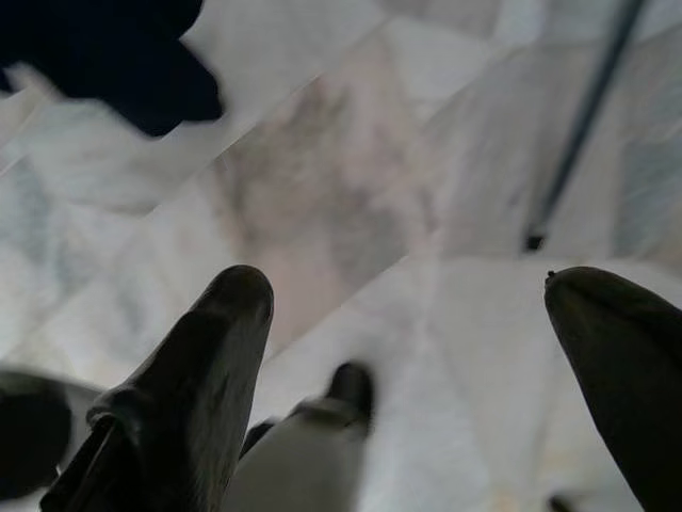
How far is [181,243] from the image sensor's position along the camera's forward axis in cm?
65.0

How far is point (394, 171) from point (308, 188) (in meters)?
0.129

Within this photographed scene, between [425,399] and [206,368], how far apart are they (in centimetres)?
56.4

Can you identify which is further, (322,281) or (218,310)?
(322,281)

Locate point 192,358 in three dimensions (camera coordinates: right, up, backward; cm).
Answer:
(-2.2, -1.6, -6.3)

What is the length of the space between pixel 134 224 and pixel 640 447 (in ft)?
2.311

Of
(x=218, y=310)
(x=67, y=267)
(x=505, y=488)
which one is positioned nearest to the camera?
(x=218, y=310)

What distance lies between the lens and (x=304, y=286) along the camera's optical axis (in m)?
0.620

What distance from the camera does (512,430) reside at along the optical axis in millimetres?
558

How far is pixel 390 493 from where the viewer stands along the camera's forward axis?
577mm

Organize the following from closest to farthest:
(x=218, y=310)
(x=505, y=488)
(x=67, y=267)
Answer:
(x=218, y=310), (x=505, y=488), (x=67, y=267)

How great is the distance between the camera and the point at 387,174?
0.617 m

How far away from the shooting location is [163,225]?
65.7 centimetres

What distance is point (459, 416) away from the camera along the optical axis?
57.1cm

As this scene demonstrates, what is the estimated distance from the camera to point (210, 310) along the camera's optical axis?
0.075 meters

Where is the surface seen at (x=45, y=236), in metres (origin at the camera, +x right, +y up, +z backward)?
(-0.479, 0.027, -0.688)

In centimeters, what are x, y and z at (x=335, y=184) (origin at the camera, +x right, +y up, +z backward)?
(-0.8, 10.1, -62.7)

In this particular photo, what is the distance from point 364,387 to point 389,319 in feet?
0.322

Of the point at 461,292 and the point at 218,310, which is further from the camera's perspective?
the point at 461,292

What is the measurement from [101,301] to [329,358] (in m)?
0.369

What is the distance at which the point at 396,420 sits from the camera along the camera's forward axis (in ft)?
1.913

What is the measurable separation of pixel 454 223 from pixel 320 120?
25.0cm
